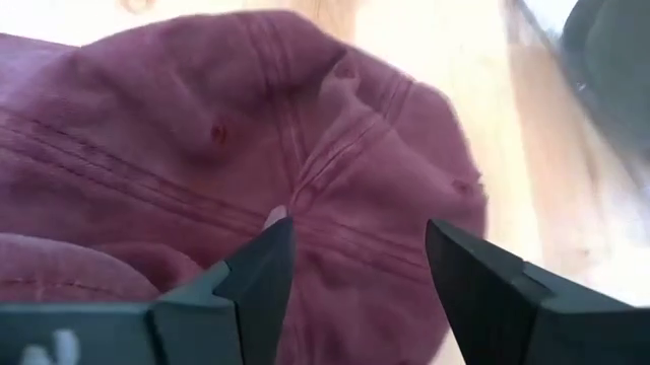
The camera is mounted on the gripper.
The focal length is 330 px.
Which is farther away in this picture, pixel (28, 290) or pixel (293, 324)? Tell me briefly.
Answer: My answer is pixel (293, 324).
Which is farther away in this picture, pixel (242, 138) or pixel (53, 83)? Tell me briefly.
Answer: My answer is pixel (242, 138).
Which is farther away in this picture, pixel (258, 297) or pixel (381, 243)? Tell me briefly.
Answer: My answer is pixel (381, 243).
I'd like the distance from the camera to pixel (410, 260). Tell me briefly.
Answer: That's 0.124 m.
